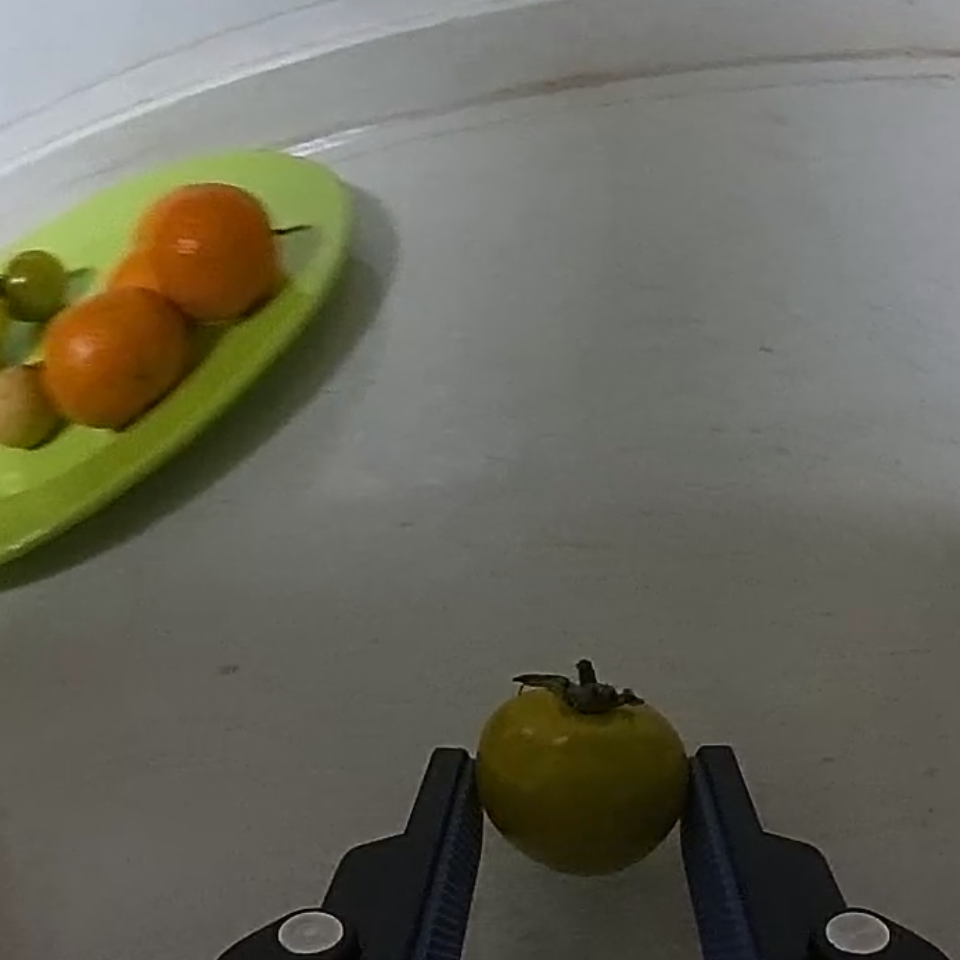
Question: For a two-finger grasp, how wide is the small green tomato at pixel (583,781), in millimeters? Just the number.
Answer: 29

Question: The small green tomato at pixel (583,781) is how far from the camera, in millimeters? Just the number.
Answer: 108

